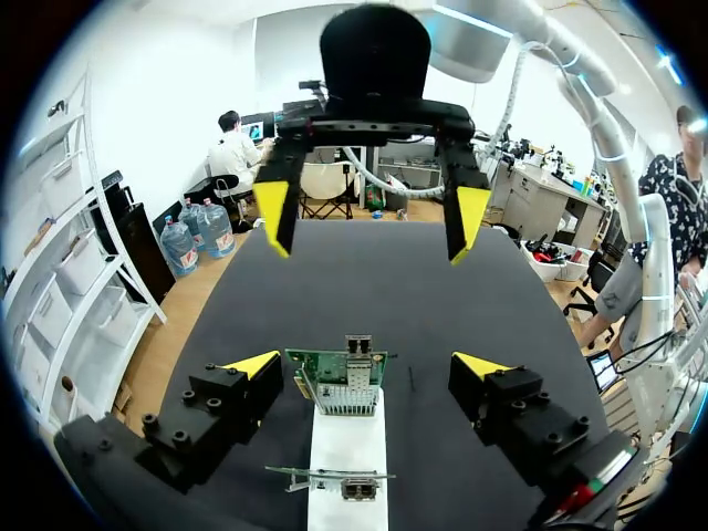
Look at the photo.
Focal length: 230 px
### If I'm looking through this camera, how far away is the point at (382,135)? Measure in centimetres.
approx. 14.3 cm

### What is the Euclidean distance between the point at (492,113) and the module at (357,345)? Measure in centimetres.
approx. 322.7 cm

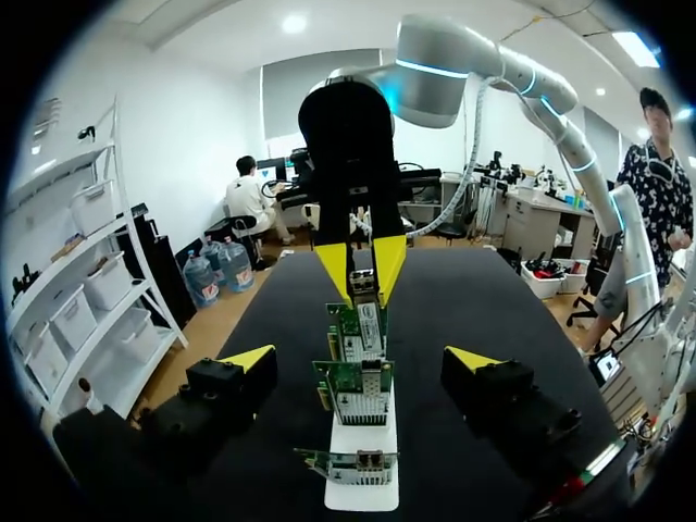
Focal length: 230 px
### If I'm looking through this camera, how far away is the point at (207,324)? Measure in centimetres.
approx. 146.2 cm

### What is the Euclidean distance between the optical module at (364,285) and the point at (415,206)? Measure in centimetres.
approx. 263.4 cm

